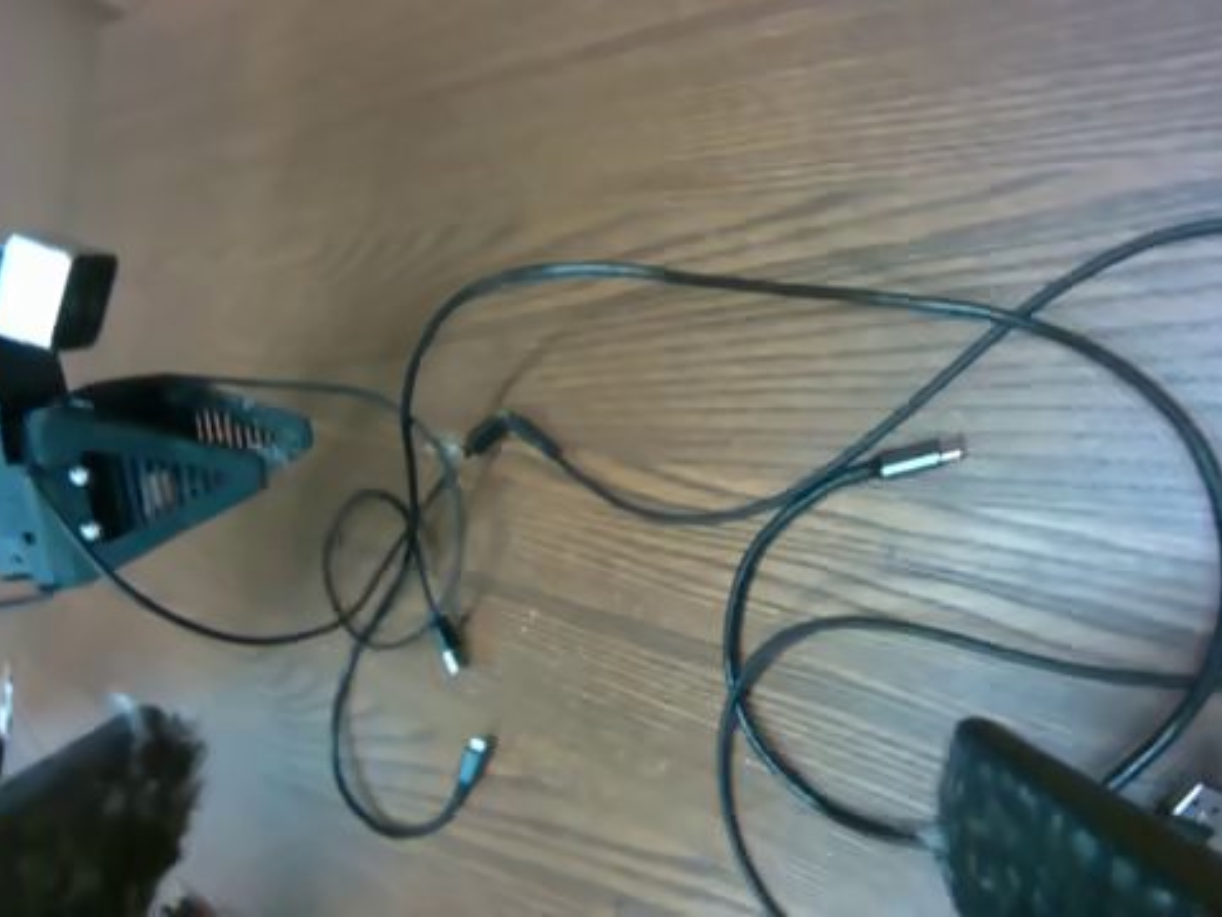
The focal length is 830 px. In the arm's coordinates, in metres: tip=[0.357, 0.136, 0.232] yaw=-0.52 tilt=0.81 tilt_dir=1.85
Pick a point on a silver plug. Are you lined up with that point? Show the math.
Silver plug: at (474, 750)
Spot straight below the gripper: (999, 614)
Error right in the picture ≈ -0.256 m
Error up in the picture ≈ -0.084 m
Picture right, in the arm's axes = (cos(yaw), sin(yaw)) = (cos(-0.52), sin(-0.52)) = (0.868, -0.497)
Picture up, in the arm's axes = (-sin(yaw), cos(yaw)) = (0.497, 0.868)
Move = error right × picture right + error up × picture up = -0.256 × (0.868, -0.497) + (-0.084) × (0.497, 0.868) = (-0.264, 0.054) m
Goal = tip + move = (0.357, 0.136) + (-0.264, 0.054) = (0.093, 0.190) m
Length of the move = √((-0.264)² + 0.054²) = 0.269 m
Lined up (within 0.02 m)? 0.269 ≥ 0.02, so no
